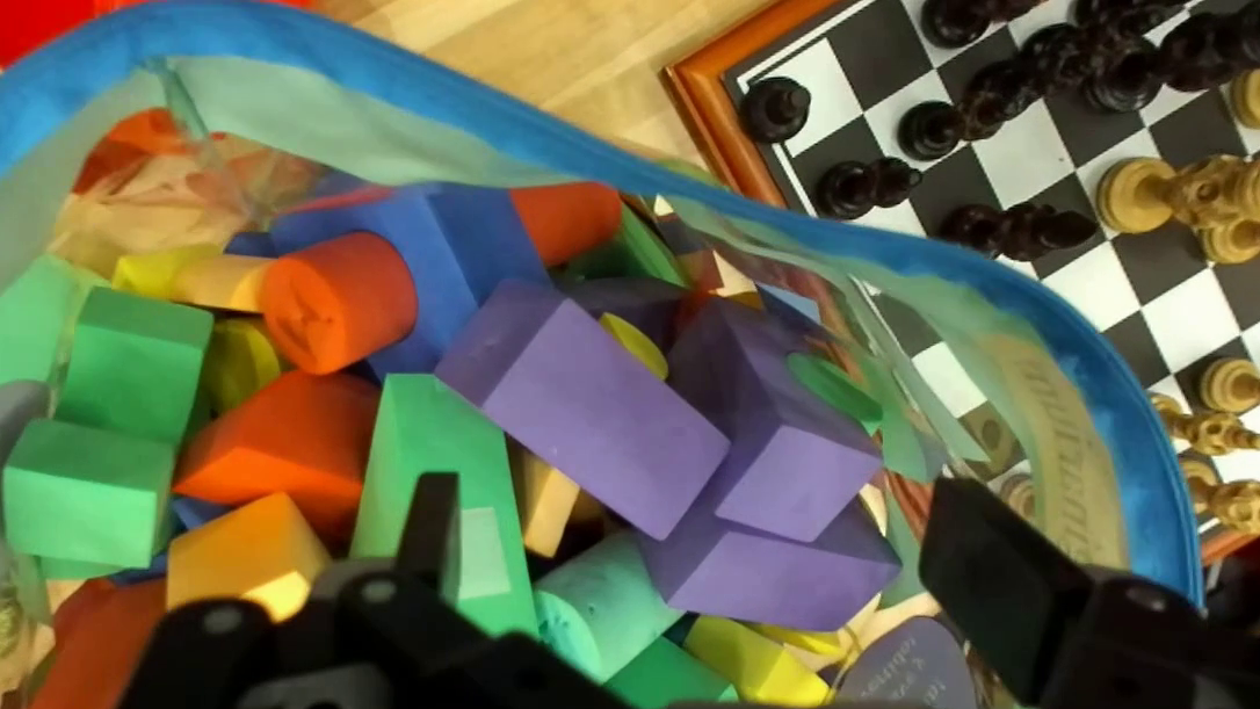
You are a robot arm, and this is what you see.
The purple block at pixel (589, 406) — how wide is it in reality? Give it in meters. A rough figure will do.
0.04 meters
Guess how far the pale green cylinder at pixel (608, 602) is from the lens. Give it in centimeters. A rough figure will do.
26 centimeters
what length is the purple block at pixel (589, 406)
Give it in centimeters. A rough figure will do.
8 centimeters
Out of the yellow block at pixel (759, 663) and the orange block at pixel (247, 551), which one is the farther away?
The yellow block
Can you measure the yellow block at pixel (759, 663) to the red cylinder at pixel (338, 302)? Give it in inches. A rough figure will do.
7 inches
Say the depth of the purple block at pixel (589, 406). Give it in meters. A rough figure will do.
0.23 meters
